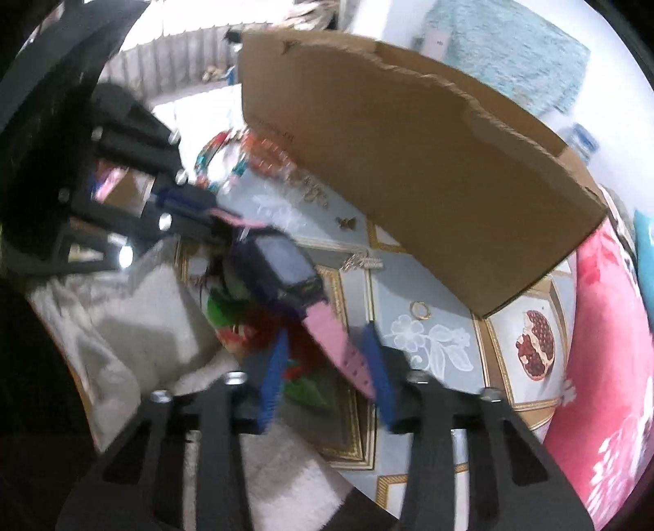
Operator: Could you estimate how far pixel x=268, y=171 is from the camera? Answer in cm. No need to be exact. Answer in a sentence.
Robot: That's 21 cm.
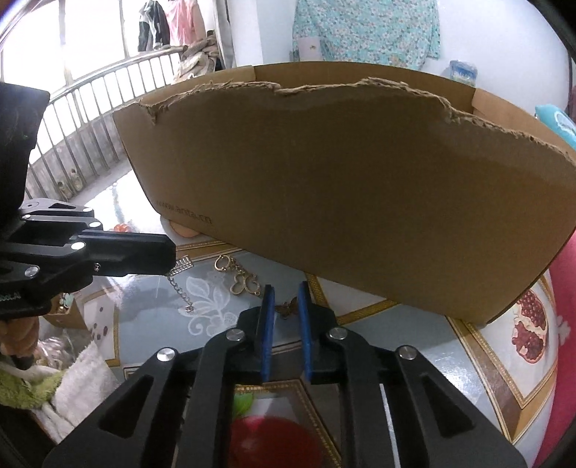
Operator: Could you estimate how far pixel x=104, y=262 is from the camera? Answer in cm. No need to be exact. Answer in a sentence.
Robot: That's 8 cm.
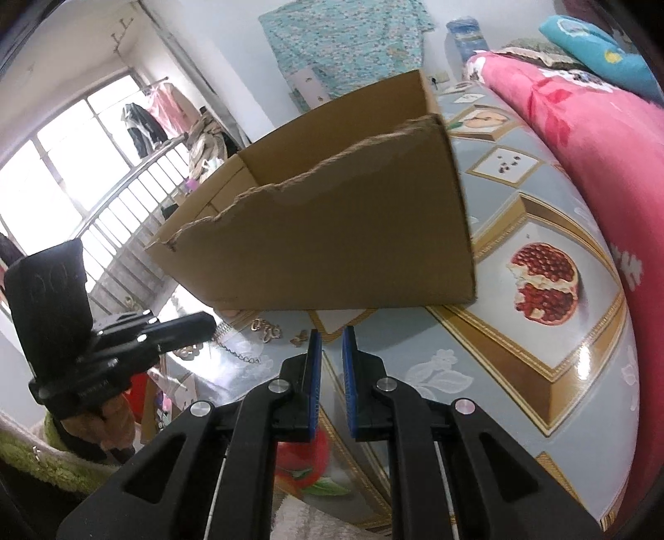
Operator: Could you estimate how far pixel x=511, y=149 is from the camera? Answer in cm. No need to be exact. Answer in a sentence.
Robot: That's 20 cm.
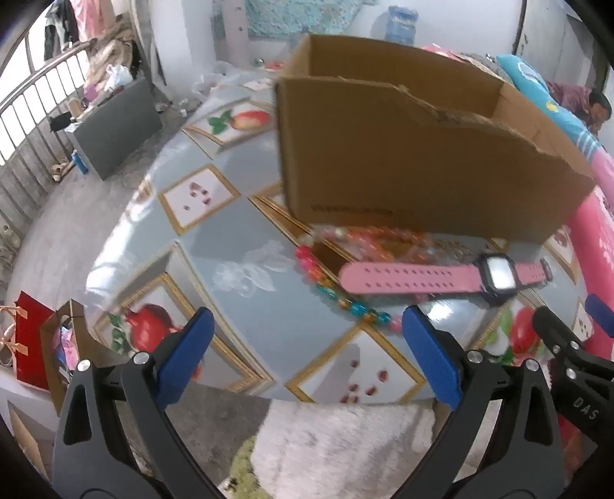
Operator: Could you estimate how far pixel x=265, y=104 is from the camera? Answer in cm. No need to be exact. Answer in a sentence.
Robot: That's 32 cm.
